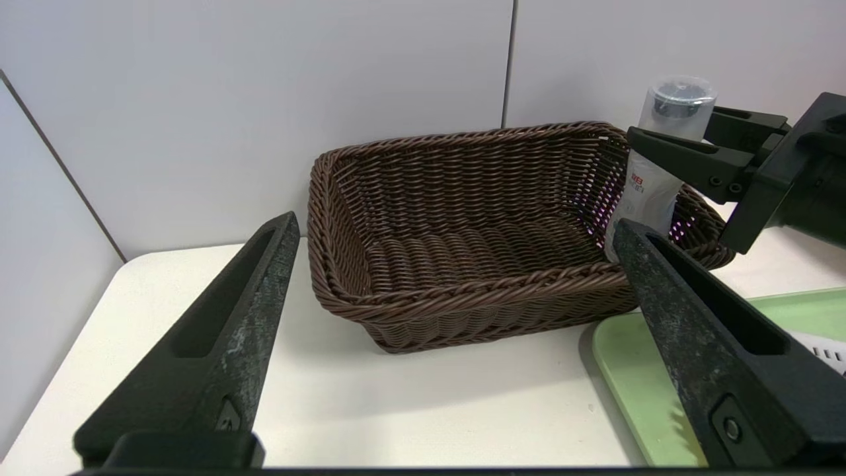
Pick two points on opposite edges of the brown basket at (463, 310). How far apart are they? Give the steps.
Physical size ≈ 18.9 cm
Edges: (462, 134), (480, 341)
Size in pixels = √((480 − 462)² + (341 − 134)²) = 208 px
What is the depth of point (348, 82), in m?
0.37
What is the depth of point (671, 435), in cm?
28.7
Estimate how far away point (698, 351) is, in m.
0.08
